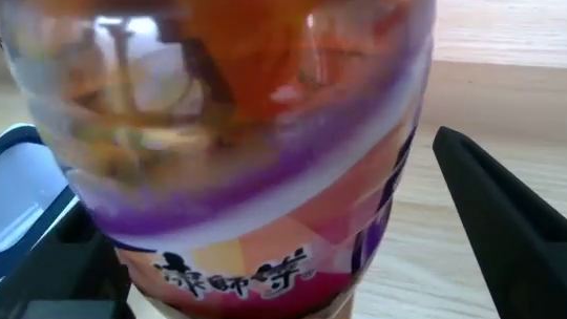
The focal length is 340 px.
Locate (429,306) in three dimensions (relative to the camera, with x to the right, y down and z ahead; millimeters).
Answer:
(72, 73, 171)

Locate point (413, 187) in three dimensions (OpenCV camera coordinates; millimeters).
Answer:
(85, 18, 226)

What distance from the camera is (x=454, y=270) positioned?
183 millimetres

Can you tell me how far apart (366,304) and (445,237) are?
0.206 ft

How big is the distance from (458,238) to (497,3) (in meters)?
0.23

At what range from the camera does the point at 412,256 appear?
0.624 feet

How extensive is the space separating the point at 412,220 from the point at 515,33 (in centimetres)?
22.7

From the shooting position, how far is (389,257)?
7.52 inches

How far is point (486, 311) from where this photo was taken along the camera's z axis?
0.17 m

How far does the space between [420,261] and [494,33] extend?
9.68 inches

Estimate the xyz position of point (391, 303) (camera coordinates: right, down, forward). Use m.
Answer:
(0.054, 0.073, 0.173)

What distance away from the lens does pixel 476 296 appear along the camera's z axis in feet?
0.56

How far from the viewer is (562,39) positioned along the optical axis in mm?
303

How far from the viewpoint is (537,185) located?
22.3 centimetres

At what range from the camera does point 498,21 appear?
0.31m

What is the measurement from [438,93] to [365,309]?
20.7cm

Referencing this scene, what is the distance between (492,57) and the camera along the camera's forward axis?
0.33 m
